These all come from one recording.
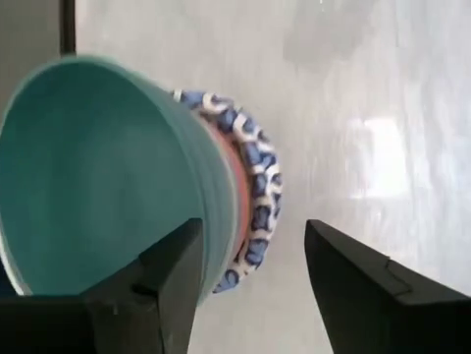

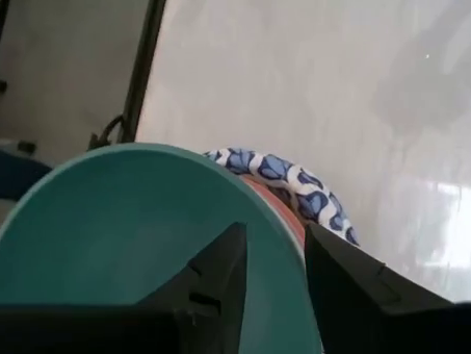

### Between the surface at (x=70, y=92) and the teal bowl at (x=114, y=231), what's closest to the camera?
Looks like the teal bowl at (x=114, y=231).

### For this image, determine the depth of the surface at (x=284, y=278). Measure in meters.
The depth is 0.16 metres.

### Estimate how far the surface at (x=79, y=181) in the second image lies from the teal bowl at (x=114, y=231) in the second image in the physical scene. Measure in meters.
My estimate is 0.04 metres.

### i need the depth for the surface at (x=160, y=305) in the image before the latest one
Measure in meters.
Maybe 0.06 metres.

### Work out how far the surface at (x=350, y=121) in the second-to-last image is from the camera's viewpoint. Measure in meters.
About 0.31 metres from the camera.

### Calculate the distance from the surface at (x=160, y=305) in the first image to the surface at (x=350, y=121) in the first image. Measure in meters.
Approximately 0.29 metres.

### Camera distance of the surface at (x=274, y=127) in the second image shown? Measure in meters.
Somewhere near 0.31 metres.

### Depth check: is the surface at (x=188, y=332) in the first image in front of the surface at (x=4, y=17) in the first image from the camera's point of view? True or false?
True.

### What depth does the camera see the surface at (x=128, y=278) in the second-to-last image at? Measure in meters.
About 0.06 metres from the camera.

